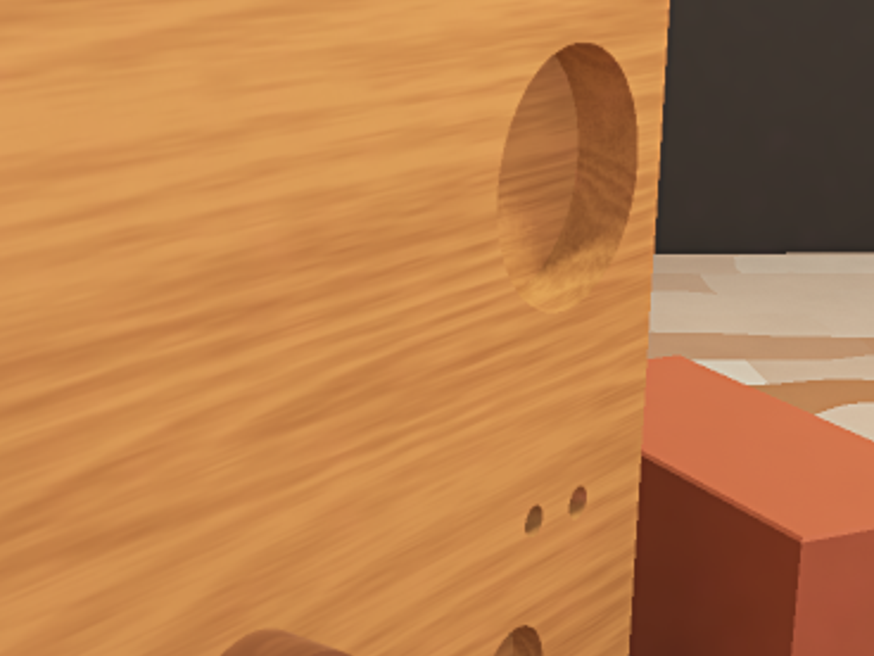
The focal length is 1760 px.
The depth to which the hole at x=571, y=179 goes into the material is 13 mm.
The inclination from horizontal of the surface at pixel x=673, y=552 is 90 degrees.
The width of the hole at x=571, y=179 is 49 mm.
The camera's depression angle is 15 degrees.
